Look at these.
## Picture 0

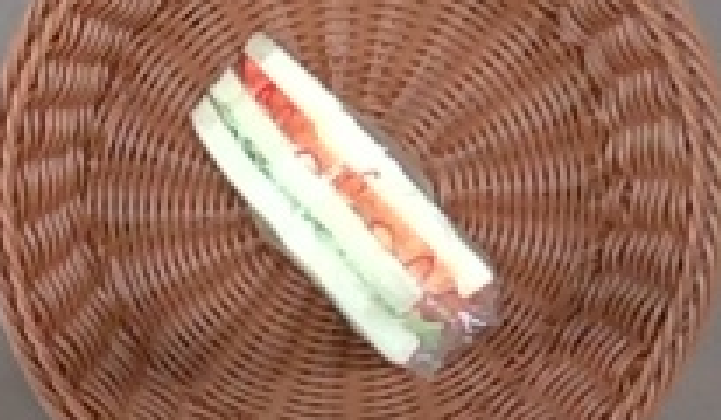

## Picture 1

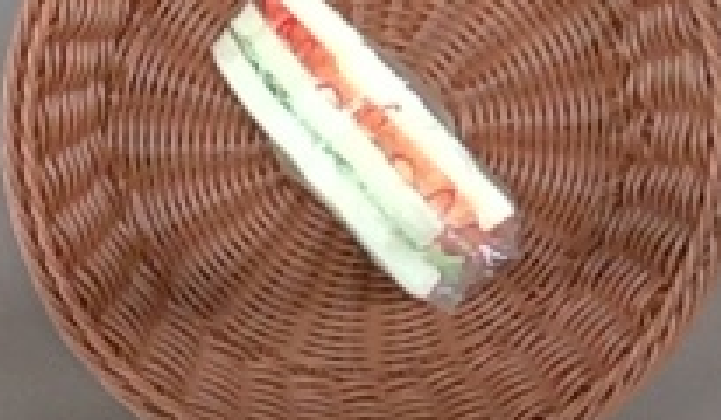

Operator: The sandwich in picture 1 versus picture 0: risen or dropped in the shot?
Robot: Risen
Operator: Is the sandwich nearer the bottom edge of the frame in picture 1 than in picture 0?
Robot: No
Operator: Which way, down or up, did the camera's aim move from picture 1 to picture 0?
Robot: Up
